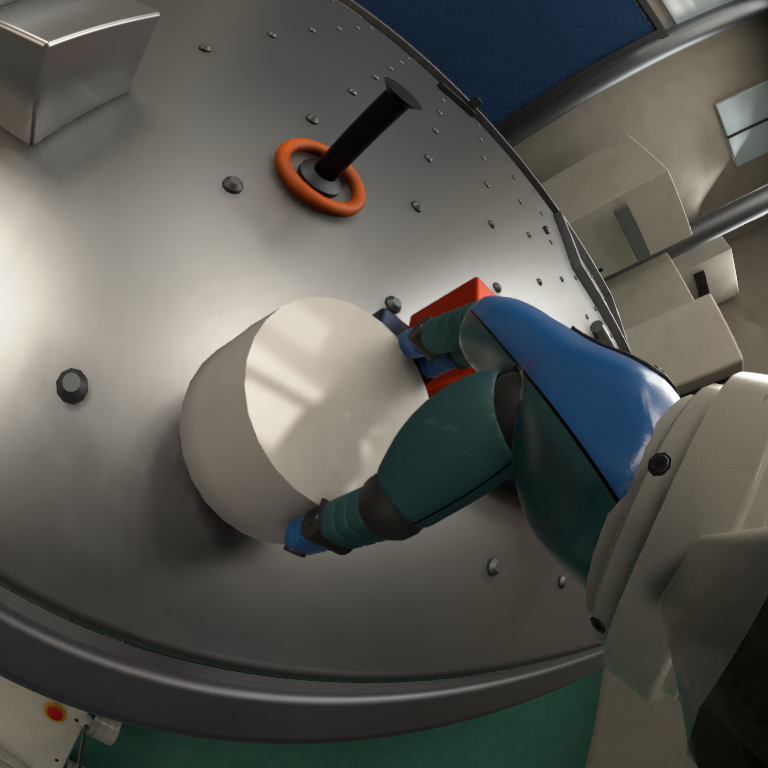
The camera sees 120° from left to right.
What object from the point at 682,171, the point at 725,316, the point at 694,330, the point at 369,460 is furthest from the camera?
the point at 725,316

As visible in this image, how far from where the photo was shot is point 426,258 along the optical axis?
486 millimetres

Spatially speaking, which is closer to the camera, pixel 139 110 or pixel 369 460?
pixel 369 460

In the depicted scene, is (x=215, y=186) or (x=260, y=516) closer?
(x=260, y=516)

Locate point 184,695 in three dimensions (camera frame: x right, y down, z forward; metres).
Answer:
(-0.099, 0.155, 0.115)

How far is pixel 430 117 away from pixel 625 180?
102.95 inches

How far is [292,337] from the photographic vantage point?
14.6cm

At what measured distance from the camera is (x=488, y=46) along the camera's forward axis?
2.010 m

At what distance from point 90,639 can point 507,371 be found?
220mm

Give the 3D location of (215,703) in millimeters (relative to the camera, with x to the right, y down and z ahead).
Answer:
(-87, 165, 123)

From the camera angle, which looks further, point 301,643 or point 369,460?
point 301,643

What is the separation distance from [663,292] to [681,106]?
2.356m

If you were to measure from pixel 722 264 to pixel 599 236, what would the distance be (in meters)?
1.925

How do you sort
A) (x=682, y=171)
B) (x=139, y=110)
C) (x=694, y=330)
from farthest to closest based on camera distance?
(x=682, y=171) → (x=694, y=330) → (x=139, y=110)

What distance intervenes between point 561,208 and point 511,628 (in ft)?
11.305

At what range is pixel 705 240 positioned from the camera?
242.0 cm

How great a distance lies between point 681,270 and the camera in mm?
3008

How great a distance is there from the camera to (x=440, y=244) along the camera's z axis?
0.534m

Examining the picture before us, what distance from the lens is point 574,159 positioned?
3.243 metres

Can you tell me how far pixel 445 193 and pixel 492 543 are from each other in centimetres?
61.2

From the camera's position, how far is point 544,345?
0.082 metres

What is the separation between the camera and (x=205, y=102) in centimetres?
29.8

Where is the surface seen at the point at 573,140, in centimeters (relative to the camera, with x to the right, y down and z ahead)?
(211.3, -271.5, 305.9)
